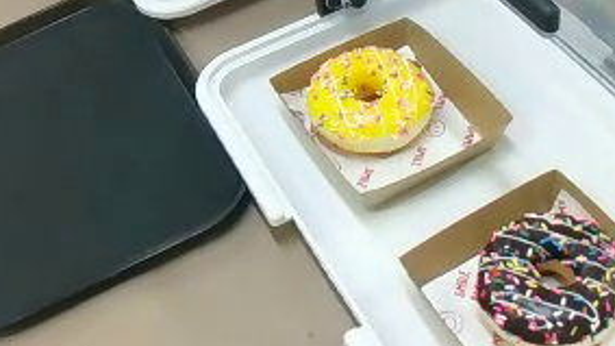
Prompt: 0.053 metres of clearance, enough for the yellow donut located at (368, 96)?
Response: Nope.

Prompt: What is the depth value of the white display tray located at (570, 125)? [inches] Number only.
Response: 21.9

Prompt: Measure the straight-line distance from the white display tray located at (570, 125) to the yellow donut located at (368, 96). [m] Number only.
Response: 0.154

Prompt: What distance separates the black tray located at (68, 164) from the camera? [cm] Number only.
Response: 62.7

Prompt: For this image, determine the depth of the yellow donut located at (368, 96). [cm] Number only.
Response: 58.2

